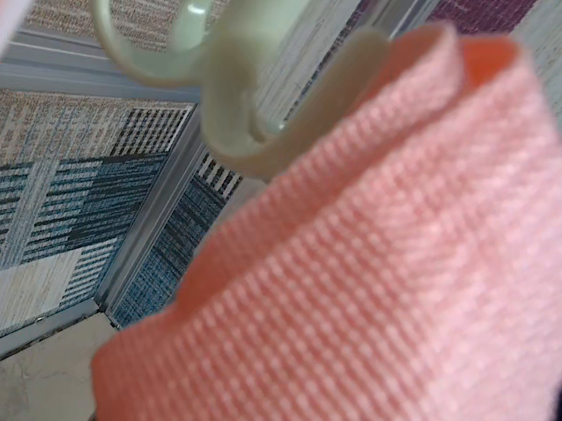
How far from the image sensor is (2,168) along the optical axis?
15.07 inches

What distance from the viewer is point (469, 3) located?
0.520 m

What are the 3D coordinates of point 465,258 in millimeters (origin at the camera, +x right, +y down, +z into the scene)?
(19, 5, 62)

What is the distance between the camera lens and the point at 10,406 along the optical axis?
47.0 cm

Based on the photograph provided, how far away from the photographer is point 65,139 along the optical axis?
0.431m

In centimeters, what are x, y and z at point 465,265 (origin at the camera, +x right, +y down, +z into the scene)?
(1.9, 0.6, 6.1)

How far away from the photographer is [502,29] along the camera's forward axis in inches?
20.27

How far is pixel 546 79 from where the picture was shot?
0.507 meters

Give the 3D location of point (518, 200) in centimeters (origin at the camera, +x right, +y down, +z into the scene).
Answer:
(2.6, -0.1, 6.5)

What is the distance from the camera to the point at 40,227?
0.483m

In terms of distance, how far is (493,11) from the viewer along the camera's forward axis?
1.688ft

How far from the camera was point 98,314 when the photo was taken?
26.47 inches
